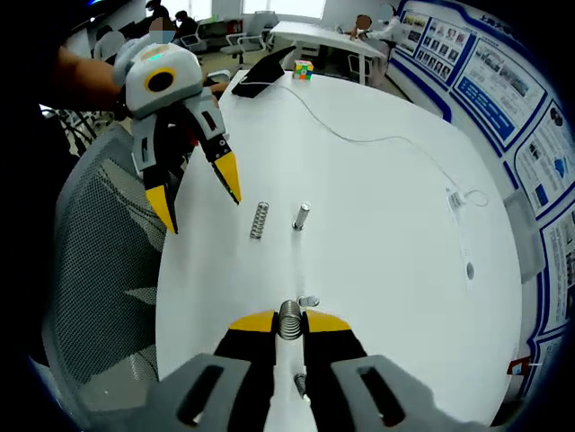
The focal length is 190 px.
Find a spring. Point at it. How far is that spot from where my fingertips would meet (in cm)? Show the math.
Where the fingertips would meet: at (296, 309), depth ≈ 12.5 cm
Spring: at (262, 209), depth ≈ 26.6 cm
Forward = object depth − fingertip depth = 26.6 − 12.5 = 14.1 cm
Right of the fingertips ≈ -4.3 cm
Down from the fingertips ≈ -8.0 cm
Straight-line distance = √(forward² + right² + down²) = √(14.1² + (-4.3)² + (-8.0)²) = 16.8 cm
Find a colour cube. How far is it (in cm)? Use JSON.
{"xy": [304, 67], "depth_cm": 45.1}
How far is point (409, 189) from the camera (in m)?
0.331
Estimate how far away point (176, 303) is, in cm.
20.1
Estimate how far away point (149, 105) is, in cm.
11.3
